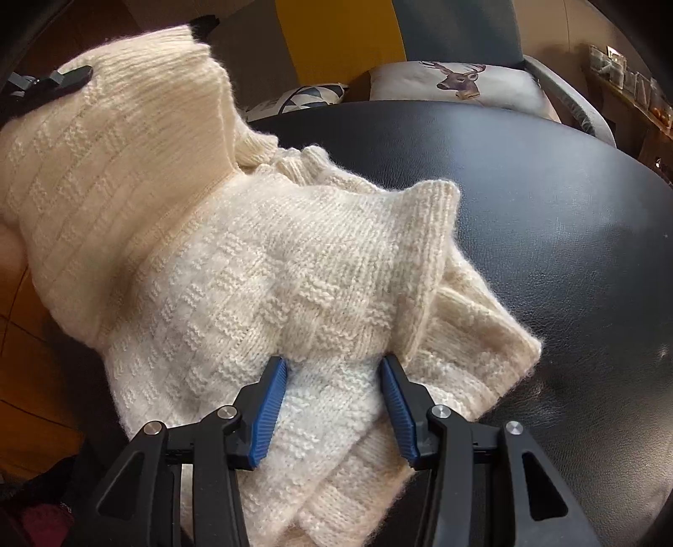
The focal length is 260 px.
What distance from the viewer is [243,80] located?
29.24 inches

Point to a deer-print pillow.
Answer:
(458, 82)

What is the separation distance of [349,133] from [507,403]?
0.316m

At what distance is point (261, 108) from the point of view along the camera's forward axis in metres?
0.647

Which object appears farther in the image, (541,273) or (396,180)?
(396,180)

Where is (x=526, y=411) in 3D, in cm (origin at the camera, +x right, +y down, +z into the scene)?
(11.2, 6.8, 10.5)

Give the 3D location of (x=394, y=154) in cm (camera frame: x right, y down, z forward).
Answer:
(6.5, -14.1, 23.1)

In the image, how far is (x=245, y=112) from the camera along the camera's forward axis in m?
0.687

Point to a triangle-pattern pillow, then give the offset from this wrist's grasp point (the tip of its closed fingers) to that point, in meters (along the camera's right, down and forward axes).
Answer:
(298, 98), offset (-0.097, -0.613, 0.476)

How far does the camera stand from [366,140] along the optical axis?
0.843 feet

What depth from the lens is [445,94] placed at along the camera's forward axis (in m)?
0.439

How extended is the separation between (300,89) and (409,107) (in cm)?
57.4

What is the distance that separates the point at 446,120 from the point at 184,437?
0.370 metres

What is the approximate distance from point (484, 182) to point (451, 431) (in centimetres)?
20.8

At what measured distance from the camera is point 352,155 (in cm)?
24.7

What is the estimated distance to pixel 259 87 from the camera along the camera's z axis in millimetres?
756

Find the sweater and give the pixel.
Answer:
(252, 261)

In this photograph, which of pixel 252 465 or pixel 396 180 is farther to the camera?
pixel 396 180

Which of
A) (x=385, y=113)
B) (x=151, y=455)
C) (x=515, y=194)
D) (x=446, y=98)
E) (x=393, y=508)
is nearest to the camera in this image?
(x=151, y=455)

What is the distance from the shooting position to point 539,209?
157 millimetres
